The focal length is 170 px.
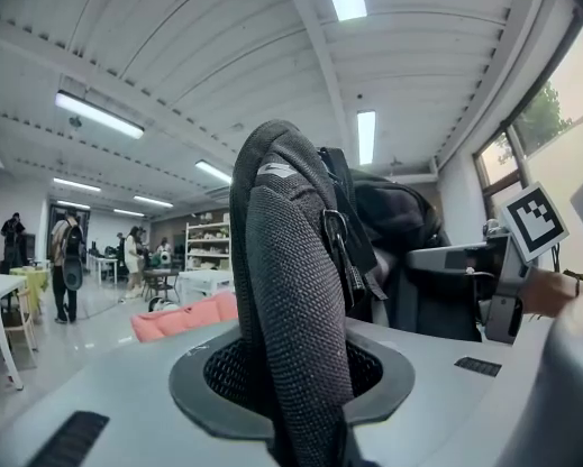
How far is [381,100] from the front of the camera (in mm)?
1677

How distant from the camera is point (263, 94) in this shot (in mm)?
1666

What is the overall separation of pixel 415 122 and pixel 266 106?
2180mm

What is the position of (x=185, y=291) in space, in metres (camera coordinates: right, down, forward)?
(-1.604, 0.890, 2.266)

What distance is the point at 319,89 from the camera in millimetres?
1596

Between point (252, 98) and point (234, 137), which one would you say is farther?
point (234, 137)

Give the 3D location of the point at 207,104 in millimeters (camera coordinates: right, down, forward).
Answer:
(-1061, -1639, 1709)

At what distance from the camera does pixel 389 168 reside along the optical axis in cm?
343.7

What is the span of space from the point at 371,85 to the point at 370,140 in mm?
707

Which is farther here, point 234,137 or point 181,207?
point 181,207

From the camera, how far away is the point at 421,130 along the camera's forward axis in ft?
6.888

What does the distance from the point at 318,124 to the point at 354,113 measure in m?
0.530

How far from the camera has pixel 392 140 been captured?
97.76 inches

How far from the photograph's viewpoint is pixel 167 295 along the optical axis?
3.372m

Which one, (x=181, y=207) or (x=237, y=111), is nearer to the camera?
(x=237, y=111)

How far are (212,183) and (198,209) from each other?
4.527 ft

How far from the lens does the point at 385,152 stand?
2842mm
